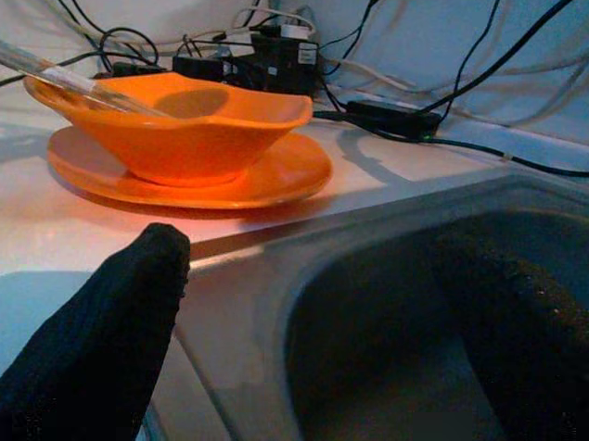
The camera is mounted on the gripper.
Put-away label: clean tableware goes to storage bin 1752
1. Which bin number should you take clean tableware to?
Clean tableware should go to storage bin 1752.
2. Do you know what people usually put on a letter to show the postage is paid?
A postage stamp
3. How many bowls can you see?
Just one bowl
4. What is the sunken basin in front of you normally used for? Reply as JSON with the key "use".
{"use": "washing dishes and draining water"}
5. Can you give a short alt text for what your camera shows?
An orange bowl sits on an orange plate beside a sink, with tangled cables against the wall behind.
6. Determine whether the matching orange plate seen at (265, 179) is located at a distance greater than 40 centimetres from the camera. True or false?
False.
